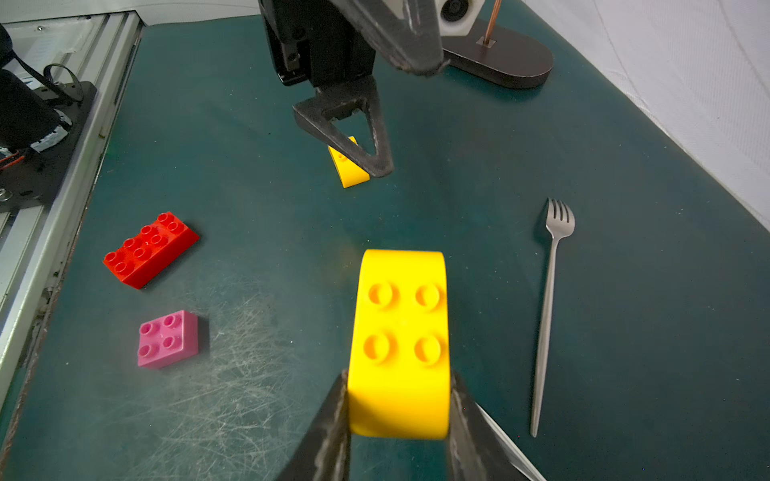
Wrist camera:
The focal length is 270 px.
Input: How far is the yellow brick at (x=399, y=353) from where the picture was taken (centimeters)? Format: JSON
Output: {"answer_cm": 8.9}
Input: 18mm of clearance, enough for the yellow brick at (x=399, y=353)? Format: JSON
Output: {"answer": false}
